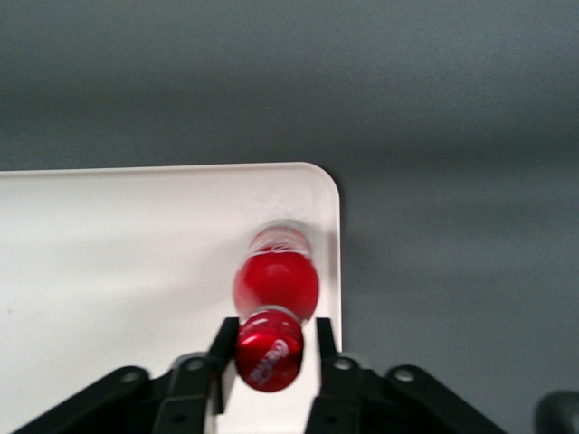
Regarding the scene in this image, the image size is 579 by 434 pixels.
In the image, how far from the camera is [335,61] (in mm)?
303

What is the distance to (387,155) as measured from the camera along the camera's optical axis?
312 mm

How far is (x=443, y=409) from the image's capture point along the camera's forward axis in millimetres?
86

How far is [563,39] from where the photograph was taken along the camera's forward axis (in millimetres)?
305

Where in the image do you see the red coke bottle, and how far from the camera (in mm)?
(276,283), 173 mm

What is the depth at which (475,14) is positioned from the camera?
0.30 m

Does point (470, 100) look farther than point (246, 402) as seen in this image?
No

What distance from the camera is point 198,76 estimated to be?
302mm

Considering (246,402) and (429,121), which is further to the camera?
(246,402)

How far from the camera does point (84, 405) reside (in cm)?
8.9

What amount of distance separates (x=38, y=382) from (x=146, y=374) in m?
0.30

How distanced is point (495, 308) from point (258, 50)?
1.056 feet

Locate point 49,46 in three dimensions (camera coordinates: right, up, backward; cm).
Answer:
(-21.0, 14.7, -29.7)

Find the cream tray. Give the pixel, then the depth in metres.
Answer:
(118,252), 0.314 metres

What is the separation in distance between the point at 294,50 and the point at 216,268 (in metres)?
0.20

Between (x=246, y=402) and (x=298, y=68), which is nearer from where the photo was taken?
(x=298, y=68)

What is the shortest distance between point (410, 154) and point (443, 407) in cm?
25.7

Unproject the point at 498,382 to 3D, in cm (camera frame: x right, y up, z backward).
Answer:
(19.8, -16.0, -33.4)

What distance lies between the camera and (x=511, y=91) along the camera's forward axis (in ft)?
1.01
